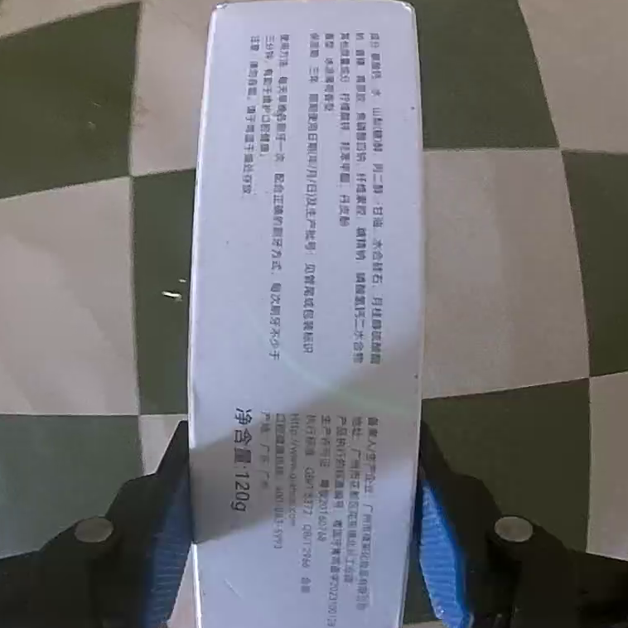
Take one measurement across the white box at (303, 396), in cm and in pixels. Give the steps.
True size ≈ 4.6 cm
Endpoints: (189, 393), (419, 400)
Size in pixels = √((419 - 189)² + (400 - 393)²) = 230 px
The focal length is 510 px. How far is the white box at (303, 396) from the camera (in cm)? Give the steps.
Distance from the camera = focal length × true size / size in pixels = 510 × 4.6 / 230 = 10.2 cm
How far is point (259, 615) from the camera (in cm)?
9.6
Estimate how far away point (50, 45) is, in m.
0.192
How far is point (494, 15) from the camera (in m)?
0.185
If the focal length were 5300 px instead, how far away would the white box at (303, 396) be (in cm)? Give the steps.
Distance from the camera = focal length × true size / size in pixels = 5300 × 4.6 / 230 = 106.0 cm
